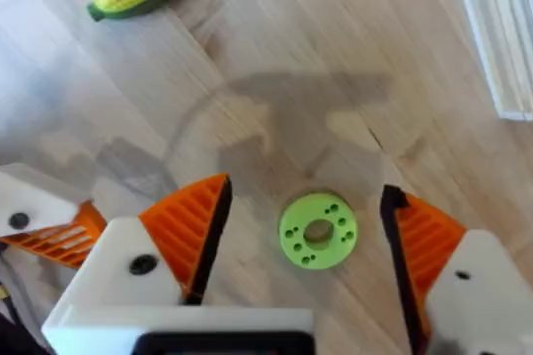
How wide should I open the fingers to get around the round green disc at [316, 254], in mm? 87
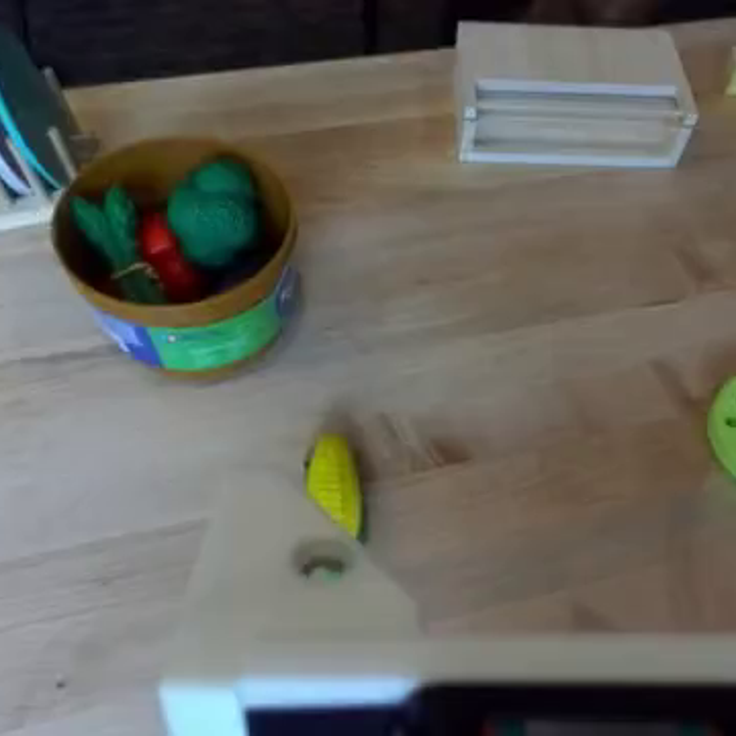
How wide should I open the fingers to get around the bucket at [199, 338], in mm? 131
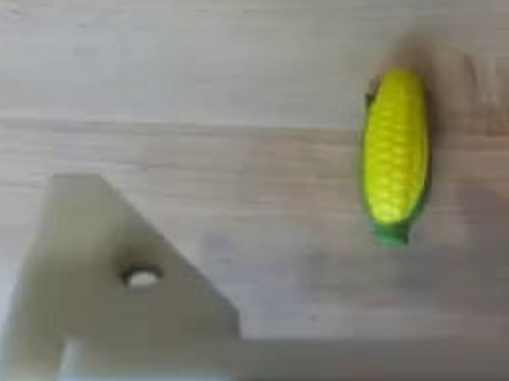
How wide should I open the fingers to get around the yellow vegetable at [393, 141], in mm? 32
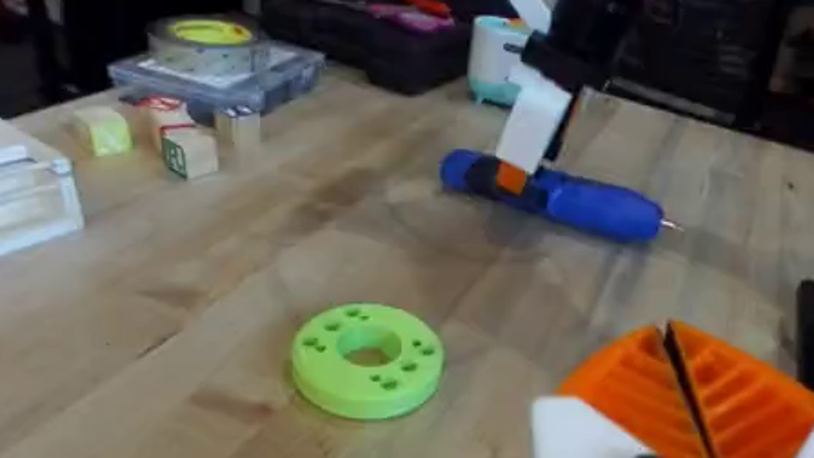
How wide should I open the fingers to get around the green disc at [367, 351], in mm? 85
